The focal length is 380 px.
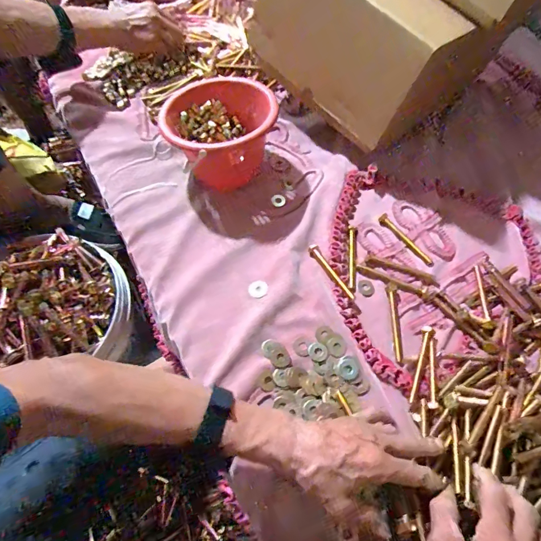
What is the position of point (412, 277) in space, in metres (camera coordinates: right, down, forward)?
(0.209, 0.010, 0.559)

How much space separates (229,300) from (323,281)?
137 mm

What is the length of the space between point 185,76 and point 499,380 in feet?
2.423

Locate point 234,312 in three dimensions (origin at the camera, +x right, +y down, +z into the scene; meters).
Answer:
(-0.051, 0.059, 0.533)

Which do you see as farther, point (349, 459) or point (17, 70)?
point (17, 70)

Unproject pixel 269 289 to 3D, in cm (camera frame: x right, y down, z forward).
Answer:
(-0.2, 2.7, 54.4)

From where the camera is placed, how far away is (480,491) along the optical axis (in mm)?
366

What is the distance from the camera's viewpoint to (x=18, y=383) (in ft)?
1.004

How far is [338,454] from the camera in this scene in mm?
366

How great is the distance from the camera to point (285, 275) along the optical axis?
1.817 feet

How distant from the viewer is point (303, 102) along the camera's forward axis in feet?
2.280

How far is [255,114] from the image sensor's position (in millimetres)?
668

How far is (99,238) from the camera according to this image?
0.926 metres

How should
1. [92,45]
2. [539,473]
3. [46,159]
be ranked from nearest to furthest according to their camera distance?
[539,473] → [92,45] → [46,159]

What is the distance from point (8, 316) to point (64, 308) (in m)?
0.084

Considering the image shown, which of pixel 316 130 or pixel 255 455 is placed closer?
pixel 255 455

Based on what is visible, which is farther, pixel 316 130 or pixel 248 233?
pixel 316 130

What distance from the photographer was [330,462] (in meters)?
0.360

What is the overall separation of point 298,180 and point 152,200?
247 millimetres

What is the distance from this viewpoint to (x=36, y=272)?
62.0 centimetres

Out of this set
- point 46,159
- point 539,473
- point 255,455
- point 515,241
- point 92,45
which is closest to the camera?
point 255,455

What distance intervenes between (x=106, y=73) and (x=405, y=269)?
69.6 centimetres

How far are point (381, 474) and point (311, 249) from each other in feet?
1.027
